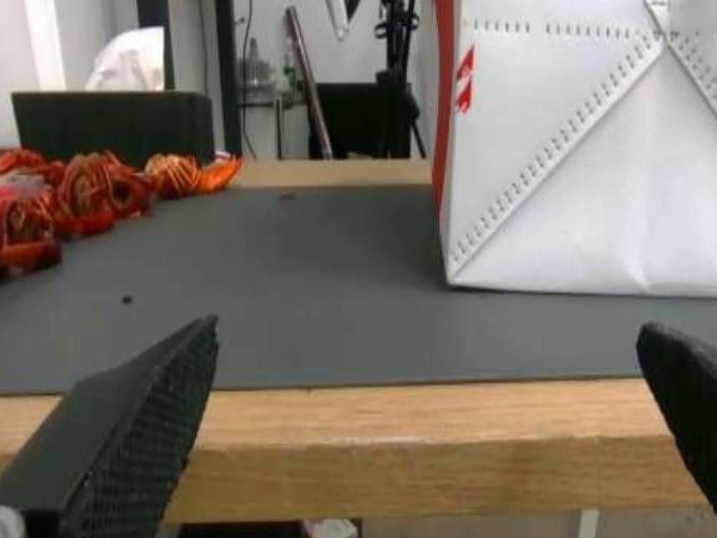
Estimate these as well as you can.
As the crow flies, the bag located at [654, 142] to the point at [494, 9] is 3.5 inches.
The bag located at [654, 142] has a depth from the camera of 9.3 inches.
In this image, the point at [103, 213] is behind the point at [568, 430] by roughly 10.1 inches.
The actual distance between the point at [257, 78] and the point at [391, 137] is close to 27.2 inches.
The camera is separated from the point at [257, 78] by 75.8 inches.
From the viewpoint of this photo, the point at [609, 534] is 50.0 inches away.
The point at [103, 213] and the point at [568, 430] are 14.8 inches apart.
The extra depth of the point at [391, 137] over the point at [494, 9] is 83.9 inches.
